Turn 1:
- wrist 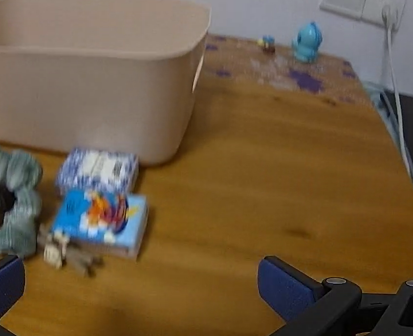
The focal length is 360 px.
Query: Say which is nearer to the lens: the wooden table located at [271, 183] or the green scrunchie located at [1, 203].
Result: The green scrunchie.
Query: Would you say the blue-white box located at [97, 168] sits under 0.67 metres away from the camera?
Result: Yep.
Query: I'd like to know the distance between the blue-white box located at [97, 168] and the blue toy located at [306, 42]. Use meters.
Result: 0.455 metres.
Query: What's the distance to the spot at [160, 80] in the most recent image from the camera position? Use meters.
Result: 0.276 metres.
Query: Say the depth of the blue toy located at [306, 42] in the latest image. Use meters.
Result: 0.596 metres.
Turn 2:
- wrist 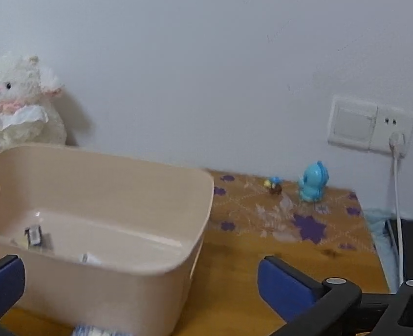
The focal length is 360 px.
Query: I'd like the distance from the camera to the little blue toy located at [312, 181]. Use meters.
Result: 0.626 metres.
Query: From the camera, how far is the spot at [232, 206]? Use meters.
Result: 0.607 metres.
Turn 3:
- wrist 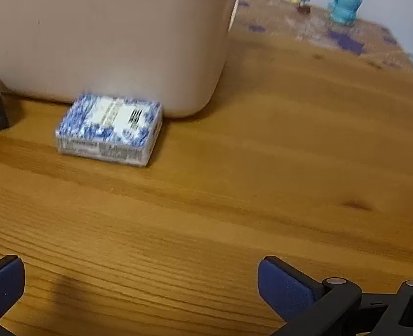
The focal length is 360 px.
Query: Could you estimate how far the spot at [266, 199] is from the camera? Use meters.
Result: 0.234 metres.
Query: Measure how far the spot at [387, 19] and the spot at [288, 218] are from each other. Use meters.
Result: 0.552 metres.
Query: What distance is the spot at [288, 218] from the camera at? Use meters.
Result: 0.224 metres.
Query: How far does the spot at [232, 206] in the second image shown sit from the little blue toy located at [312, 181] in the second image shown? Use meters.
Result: 0.152 metres.
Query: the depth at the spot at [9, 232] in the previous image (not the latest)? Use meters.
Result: 0.463 metres.
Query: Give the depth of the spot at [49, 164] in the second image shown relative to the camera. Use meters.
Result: 0.483 metres.
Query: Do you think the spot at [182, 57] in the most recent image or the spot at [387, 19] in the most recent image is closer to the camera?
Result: The spot at [182, 57] in the most recent image.
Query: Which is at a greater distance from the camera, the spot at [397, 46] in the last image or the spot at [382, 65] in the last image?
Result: The spot at [397, 46] in the last image.
